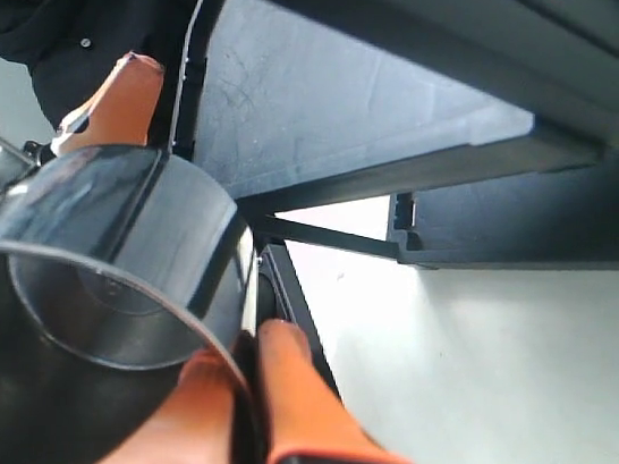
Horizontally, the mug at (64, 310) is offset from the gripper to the left.
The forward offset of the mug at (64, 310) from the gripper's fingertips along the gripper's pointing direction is 0.039 m.
